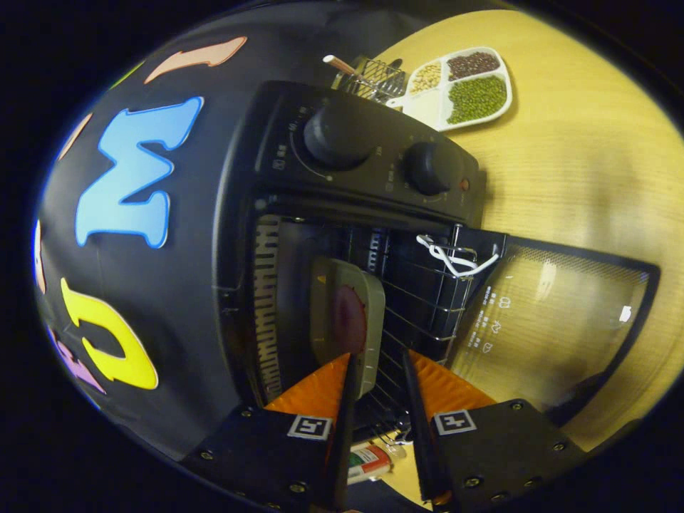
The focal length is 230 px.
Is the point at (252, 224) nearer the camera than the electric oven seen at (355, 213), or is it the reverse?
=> point at (252, 224)
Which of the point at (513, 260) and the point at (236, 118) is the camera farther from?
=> point at (513, 260)
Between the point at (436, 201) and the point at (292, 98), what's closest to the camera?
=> point at (292, 98)
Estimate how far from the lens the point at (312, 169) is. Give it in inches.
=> 3.9
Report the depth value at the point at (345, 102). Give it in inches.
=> 3.8
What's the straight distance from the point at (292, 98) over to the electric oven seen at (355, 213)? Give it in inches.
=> 3.1
